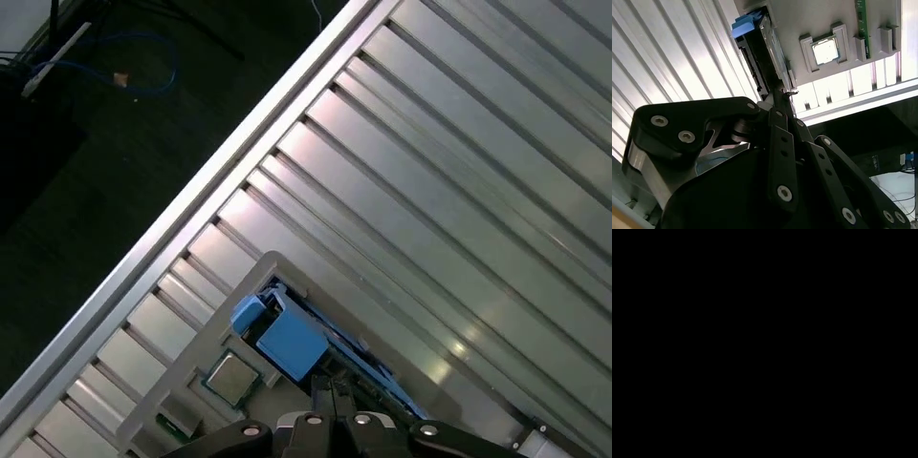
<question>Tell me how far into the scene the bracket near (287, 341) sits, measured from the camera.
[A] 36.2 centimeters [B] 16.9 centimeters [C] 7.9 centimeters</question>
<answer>B</answer>
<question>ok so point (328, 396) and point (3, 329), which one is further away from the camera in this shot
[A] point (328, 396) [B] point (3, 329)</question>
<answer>B</answer>
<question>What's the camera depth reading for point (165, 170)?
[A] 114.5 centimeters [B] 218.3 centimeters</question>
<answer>A</answer>
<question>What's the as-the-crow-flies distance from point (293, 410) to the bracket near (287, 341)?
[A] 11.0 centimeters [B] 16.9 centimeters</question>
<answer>B</answer>
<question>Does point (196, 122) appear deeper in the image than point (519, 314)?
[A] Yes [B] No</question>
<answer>A</answer>
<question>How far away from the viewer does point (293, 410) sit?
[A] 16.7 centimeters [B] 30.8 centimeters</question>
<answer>B</answer>
